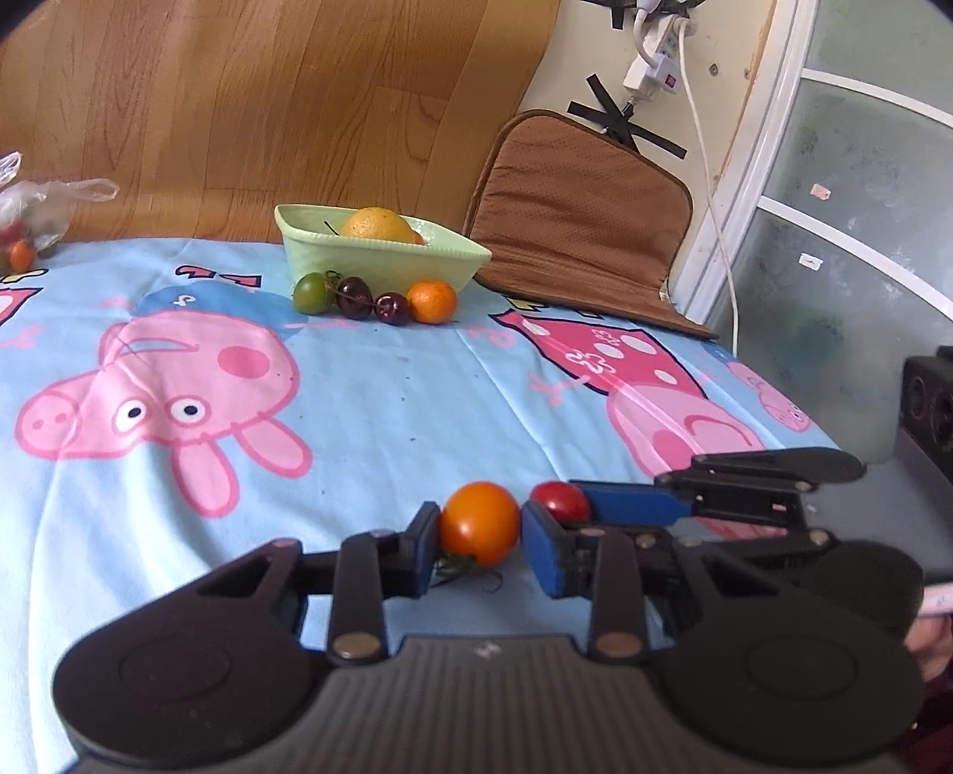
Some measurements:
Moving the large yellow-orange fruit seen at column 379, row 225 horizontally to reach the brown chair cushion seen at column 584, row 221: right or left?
Right.
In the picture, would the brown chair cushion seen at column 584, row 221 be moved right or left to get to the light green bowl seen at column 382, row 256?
Left.
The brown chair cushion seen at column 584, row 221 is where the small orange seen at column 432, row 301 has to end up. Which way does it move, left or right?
Right.
